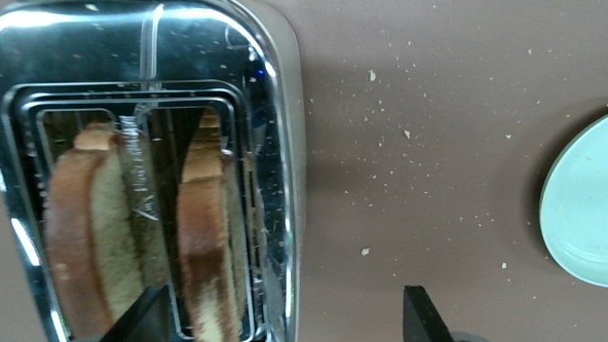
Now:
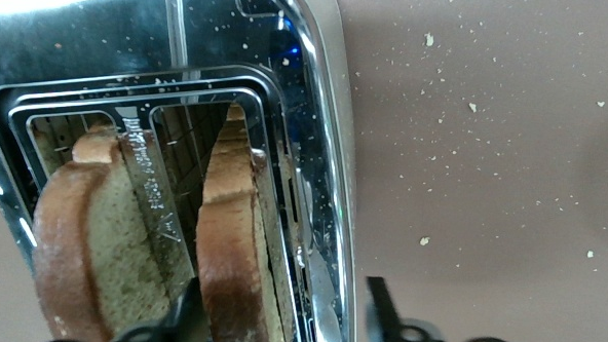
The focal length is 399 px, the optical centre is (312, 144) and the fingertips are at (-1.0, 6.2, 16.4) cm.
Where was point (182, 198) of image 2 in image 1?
[160, 186]
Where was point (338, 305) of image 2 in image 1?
[283, 281]
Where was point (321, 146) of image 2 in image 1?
[276, 144]
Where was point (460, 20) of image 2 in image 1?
[397, 61]
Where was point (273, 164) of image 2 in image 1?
[238, 159]
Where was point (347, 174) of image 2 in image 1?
[296, 172]
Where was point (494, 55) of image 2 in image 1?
[424, 92]
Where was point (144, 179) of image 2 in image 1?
[132, 166]
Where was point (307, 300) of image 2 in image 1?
[258, 276]
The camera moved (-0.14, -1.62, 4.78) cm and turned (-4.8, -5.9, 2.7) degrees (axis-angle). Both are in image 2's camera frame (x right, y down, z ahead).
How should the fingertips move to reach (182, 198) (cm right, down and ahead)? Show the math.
In image 1: (160, 186)
Lens distortion: small
With the camera's turn undone = (160, 186) rotated by (4.8, 5.9, -2.7) degrees = (207, 157)
Shift in y = 157 - 198 = -41 px
Pixels from centre = 157 - 144 = 13 px
Depth = (focal length × move down - pixels from centre × move ahead) / shift = (399 × (-1.62) - 13 × 4.78) / (-41) = (-646.38 - 62.14) / (-41) = -708.52 / (-41) = 17.3 cm
Right of the camera = (x - centre x) × depth / focal length = (182 - 312) × 17.3 / 399 = -5.6 cm
Down from the camera = (y - centre y) × depth / focal length = (198 - 144) × 17.3 / 399 = 2.3 cm
From the fingertips = (right, down, depth) - fingertips = (-5.6, 2.3, 17.3) - (-1.0, 6.2, 16.4) = (-4.6, -3.9, 0.9) cm
Between the fingers? no
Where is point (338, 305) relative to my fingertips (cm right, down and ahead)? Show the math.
In image 1: (283, 281)
Lens distortion: small
With the camera's turn undone = (283, 281) rotated by (4.8, 5.9, -2.7) degrees = (330, 245)
Shift in y = 245 - 305 = -60 px
Pixels from centre = 245 - 144 = 101 px
Depth = (focal length × move down - pixels from centre × move ahead) / shift = (399 × (-1.62) - 101 × 4.78) / (-60) = (-646.38 - 482.78) / (-60) = -1129.16 / (-60) = 18.8 cm
Right of the camera = (x - centre x) × depth / focal length = (338 - 312) × 18.8 / 399 = 1.2 cm
Down from the camera = (y - centre y) × depth / focal length = (305 - 144) × 18.8 / 399 = 7.6 cm
From the fingertips = (right, down, depth) - fingertips = (1.2, 7.6, 18.8) - (-1.0, 6.2, 16.4) = (2.2, 1.4, 2.4) cm
Between the fingers? no
